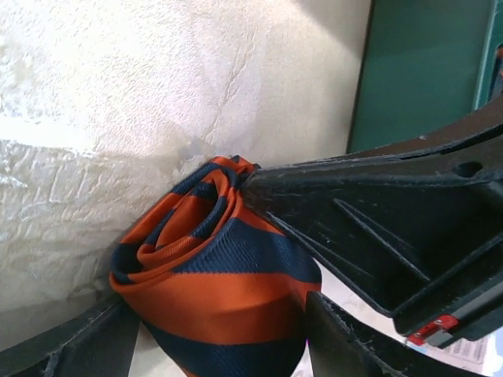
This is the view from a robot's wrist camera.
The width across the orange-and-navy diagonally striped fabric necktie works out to eight centimetres.
